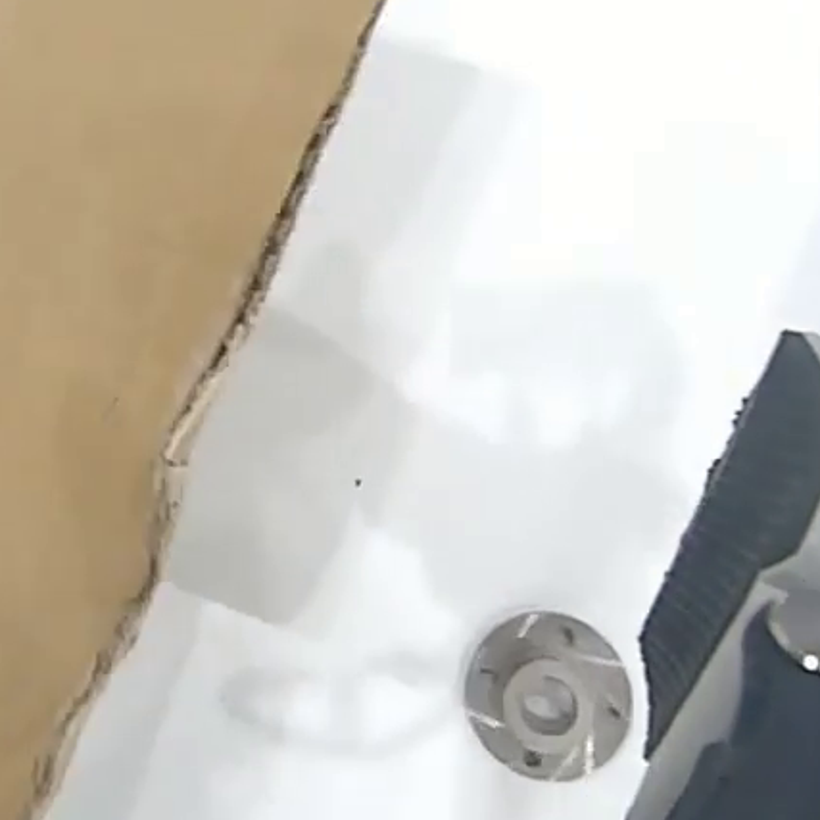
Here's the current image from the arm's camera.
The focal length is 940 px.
- Tell me the width of the small round metal flange at pixel x=546, y=705 in the real world. (Unit: inches) Digits only.
= 2.2
